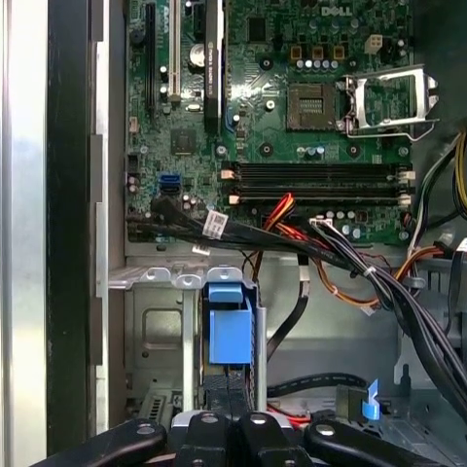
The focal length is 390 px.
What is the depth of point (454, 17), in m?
0.283
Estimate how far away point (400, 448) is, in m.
0.102
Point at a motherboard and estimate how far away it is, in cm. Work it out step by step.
Position in the image: (263, 99)
Opposite edges: (129, 119), (408, 122)
Size in pixels = √((408 − 129)² + (122 − 119)²) = 279 px
Real size ≈ 23.0 cm
Depth = focal length × real size / size in pixels = 390 × 23.0 / 279 = 32.2 cm
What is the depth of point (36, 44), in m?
0.348
